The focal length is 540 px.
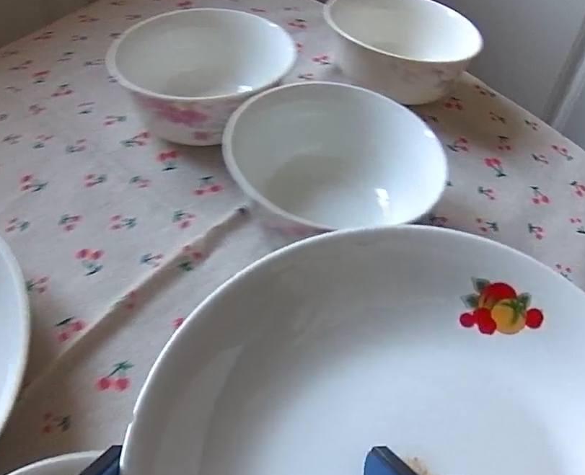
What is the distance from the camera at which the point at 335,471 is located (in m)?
0.154

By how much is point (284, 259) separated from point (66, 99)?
268 millimetres

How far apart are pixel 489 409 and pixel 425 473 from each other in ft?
0.108

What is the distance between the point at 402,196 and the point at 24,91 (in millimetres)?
284

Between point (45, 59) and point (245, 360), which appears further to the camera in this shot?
point (45, 59)

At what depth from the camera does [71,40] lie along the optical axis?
16.12 inches

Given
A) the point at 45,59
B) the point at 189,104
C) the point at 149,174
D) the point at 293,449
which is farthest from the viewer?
the point at 45,59

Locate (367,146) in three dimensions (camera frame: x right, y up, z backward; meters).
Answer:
(0.042, 0.052, -0.301)

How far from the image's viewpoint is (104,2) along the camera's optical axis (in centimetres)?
45.6

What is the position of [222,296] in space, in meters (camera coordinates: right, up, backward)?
(-0.021, -0.017, -0.158)

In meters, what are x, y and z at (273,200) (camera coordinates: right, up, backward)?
(-0.010, 0.020, -0.296)

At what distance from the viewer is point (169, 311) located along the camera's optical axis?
25.3 centimetres

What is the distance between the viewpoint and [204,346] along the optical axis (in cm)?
15.4

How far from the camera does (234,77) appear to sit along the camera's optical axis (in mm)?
361

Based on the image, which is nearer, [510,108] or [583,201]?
[583,201]

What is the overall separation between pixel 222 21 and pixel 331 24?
7.2cm

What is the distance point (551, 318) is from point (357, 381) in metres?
0.073

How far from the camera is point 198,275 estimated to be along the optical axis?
267 millimetres

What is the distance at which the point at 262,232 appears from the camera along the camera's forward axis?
0.287 metres

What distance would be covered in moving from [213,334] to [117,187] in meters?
0.176

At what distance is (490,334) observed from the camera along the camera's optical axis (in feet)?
0.590

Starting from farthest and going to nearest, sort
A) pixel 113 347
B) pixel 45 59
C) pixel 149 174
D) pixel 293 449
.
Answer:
pixel 45 59
pixel 149 174
pixel 113 347
pixel 293 449

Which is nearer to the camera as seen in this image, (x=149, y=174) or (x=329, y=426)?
(x=329, y=426)
